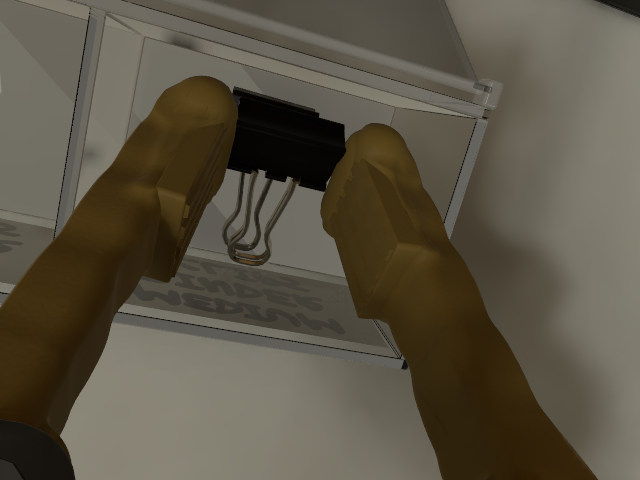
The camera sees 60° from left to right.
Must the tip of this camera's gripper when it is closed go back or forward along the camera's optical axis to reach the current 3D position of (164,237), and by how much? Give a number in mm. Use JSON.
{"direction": "back", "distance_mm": 34}

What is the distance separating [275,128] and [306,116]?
0.036 feet

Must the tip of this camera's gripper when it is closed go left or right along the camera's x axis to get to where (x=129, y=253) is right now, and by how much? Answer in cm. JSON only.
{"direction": "left", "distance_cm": 2.1}

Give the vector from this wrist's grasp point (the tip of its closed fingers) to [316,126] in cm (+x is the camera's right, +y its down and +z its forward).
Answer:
(0.8, -0.7, -0.3)

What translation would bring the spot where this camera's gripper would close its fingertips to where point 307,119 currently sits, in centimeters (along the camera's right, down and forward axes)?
(0.6, -0.8, -0.3)

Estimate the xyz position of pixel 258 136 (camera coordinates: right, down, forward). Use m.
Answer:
(-0.014, -0.023, 0.124)

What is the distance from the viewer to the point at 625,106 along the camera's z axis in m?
0.198

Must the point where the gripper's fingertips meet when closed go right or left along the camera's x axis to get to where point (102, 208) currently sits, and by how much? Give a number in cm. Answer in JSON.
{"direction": "left", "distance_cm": 2.5}

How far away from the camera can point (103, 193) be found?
0.090m

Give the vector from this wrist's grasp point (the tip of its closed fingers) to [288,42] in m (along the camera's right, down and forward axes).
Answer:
(-0.001, -0.041, 0.038)

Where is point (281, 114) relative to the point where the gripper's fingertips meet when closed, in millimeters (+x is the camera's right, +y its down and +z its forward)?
(0, -9, -5)

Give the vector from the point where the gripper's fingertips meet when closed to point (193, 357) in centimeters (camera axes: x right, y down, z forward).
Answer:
(-3.5, 6.1, 6.1)

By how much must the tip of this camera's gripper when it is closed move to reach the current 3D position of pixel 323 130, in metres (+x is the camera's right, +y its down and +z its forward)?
(0.010, -0.006, -0.003)

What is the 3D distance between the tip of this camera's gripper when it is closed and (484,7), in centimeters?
9.5

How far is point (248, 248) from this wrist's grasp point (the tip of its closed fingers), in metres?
0.053

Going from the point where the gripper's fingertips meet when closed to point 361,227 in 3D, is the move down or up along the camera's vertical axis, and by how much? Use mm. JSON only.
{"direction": "down", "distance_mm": 17}

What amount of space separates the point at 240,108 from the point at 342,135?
25 mm

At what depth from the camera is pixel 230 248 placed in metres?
0.154

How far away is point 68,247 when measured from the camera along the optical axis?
80mm
